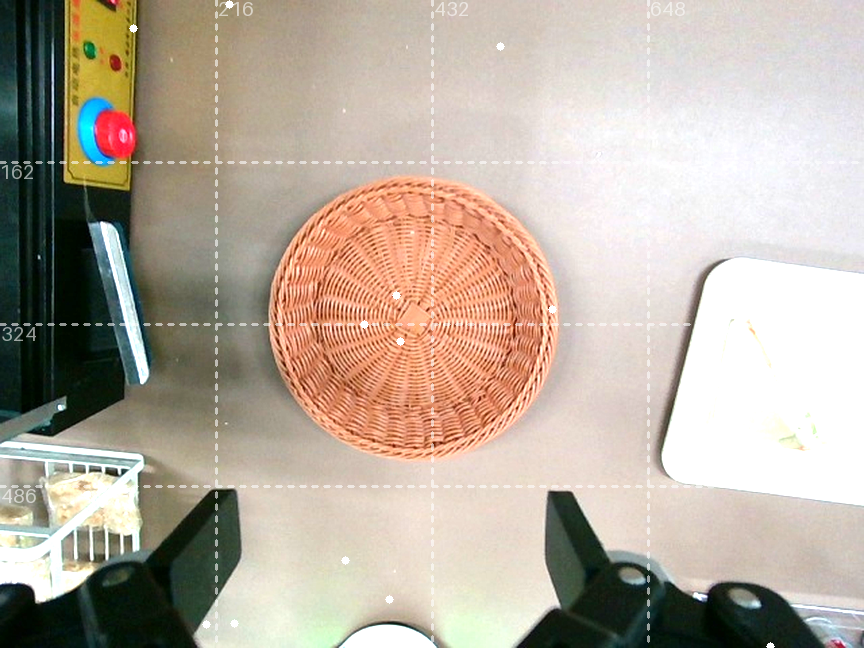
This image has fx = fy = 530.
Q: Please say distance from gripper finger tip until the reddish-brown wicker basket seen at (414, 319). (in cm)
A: 41.4 cm
